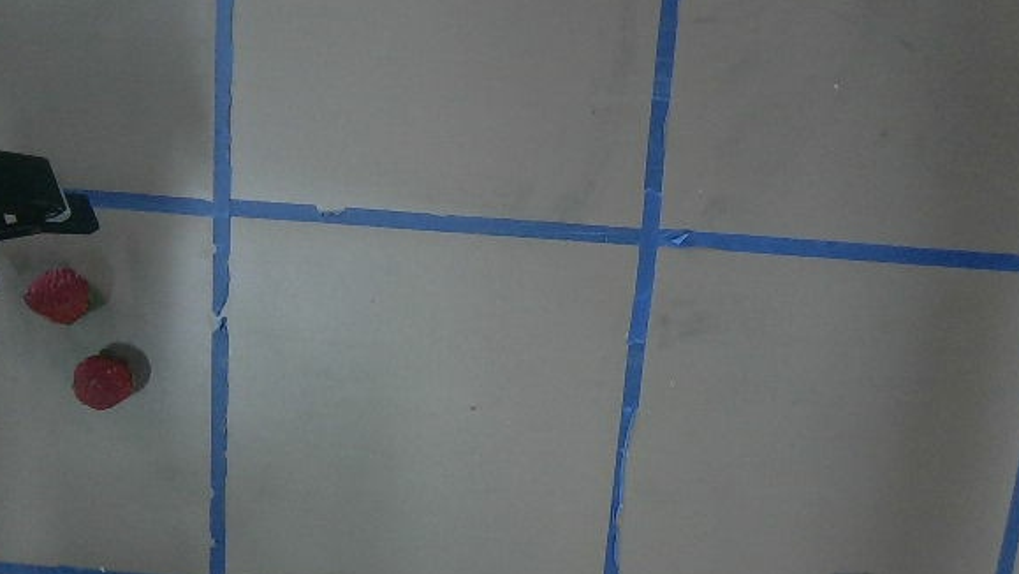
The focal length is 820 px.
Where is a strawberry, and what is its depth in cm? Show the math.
Location: (58, 294)
Edges: (40, 276), (80, 316)
Size in the image = √((80 - 40)² + (316 - 276)²) = 57 px
Physical size ≈ 3.0 cm
Distance from the camera = focal length · physical size / size in the image = 820 · 3.0 / 57 = 43.2 cm
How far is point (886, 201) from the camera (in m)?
0.457
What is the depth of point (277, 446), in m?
0.490
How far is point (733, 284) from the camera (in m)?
0.467
